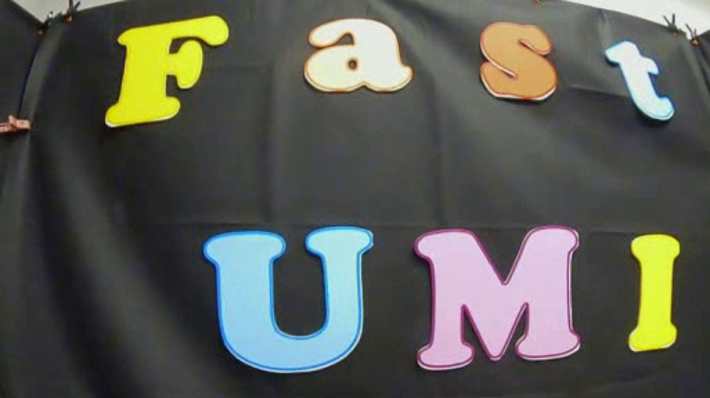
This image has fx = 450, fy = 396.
Question: Could you check which is nearer to the camera, the spot at (590, 20) or the spot at (40, 207)?
Answer: The spot at (40, 207)

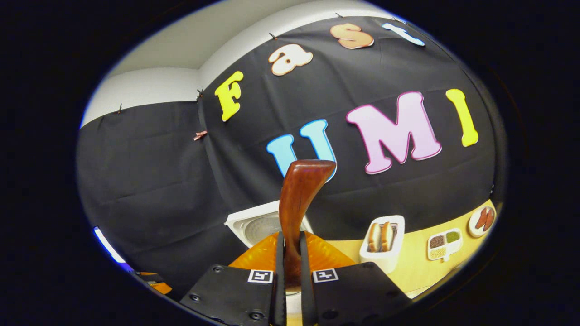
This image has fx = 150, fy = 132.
Question: Could you check which is nearer to the camera, the spot at (200, 94) or the spot at (317, 211)?
Answer: The spot at (317, 211)

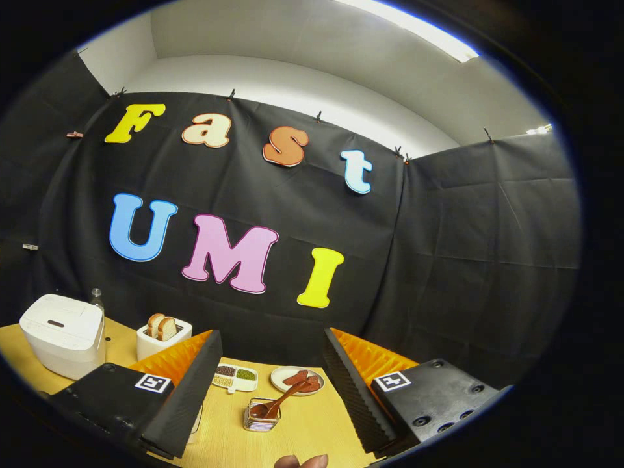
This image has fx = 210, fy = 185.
Question: Could you check which is nearer to the camera, the spot at (282, 217) or the spot at (331, 104)?
Answer: The spot at (282, 217)

